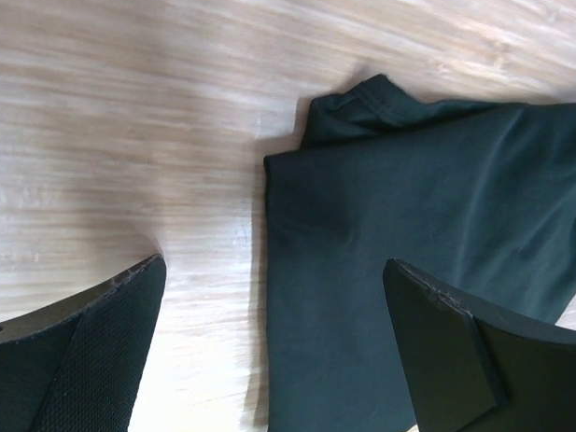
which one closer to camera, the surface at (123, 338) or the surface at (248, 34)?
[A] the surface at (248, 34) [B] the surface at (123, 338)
[B] the surface at (123, 338)
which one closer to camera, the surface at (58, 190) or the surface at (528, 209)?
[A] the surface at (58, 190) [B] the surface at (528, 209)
[A] the surface at (58, 190)
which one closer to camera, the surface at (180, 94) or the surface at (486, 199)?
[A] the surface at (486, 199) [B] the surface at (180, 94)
[B] the surface at (180, 94)
